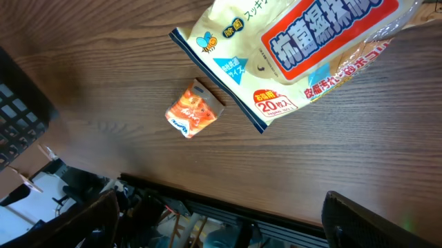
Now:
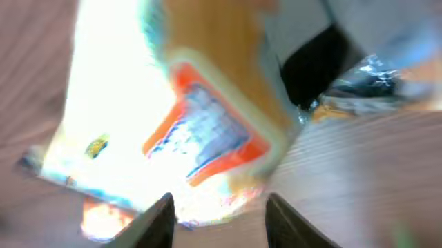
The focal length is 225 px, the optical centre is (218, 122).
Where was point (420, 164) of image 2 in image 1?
out of view
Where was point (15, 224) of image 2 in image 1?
[93, 101]
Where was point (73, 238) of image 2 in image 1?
[131, 130]
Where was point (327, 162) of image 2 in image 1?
[399, 111]
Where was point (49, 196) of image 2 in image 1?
[144, 81]
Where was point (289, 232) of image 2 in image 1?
on the gripper
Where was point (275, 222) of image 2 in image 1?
on the gripper
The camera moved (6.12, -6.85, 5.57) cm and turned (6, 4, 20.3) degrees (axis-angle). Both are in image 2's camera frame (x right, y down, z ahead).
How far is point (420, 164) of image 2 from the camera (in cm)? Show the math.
In image 1: out of view, so can't triangulate
Estimated depth ~ 14.0 cm
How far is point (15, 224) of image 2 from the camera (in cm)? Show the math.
In image 1: (93, 101)
Lens distortion: small
Without the rotation = (93, 101) rotated by (-6, -4, -20.3) degrees = (76, 173)
Disparity in x = 76 - 15 = 61 px
Pixels from centre = 76 - 218 = -142 px
Depth = (focal length * move right - pixels from centre * move ahead) / disparity = (225 * 6.12 - (-142) * 5.57) / 61 = (1377 - (-790.94)) / 61 = 2167.94 / 61 = 35.5 cm
